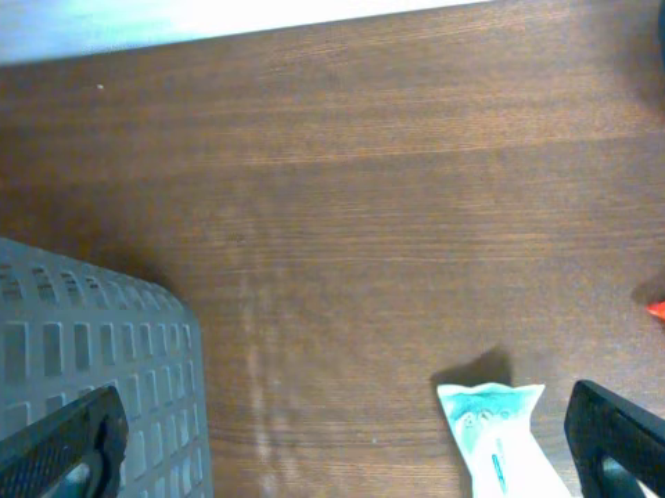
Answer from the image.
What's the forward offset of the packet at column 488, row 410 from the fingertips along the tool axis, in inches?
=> approx. 7.9 in
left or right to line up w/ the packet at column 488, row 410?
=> right
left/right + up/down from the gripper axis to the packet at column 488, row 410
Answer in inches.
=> 4.5 in right and 8.1 in down
